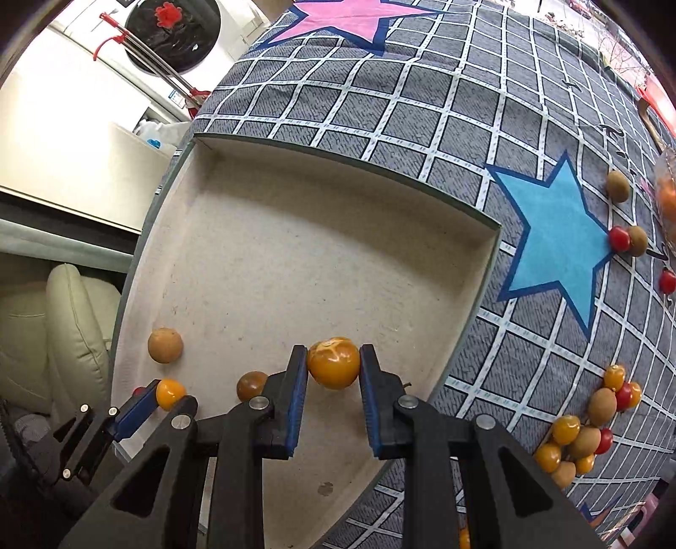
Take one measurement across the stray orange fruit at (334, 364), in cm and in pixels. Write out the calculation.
True span ≈ 2.4 cm
Edges: (327, 339), (342, 388)
Apparent span = √((342 − 327)² + (388 − 339)²) = 51 px
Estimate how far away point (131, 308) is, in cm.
16.3
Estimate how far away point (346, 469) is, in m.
0.138
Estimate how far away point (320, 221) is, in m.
0.156
